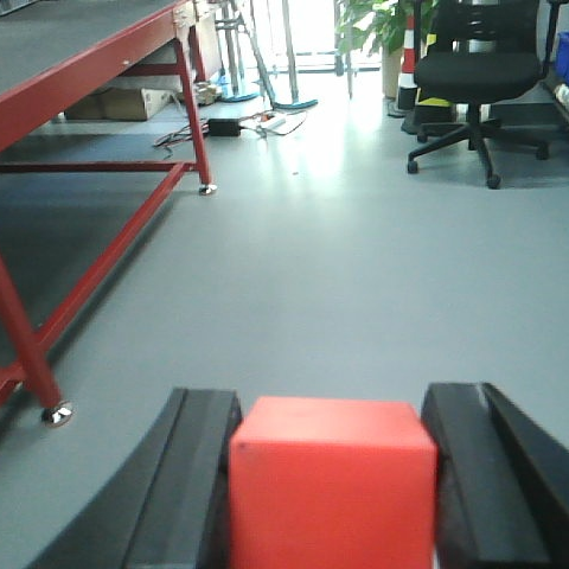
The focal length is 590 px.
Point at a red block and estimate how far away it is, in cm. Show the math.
Position in the image: (333, 474)
Endpoints: (230, 483), (434, 483)
Size in pixels = 434 - 230 = 204 px
Real size ≈ 3.2 cm
Distance from the camera = focal length × real size / size in pixels = 590 × 3.2 / 204 = 9.3 cm
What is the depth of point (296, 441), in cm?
9.0
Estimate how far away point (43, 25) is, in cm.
201.1
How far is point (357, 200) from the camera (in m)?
2.406
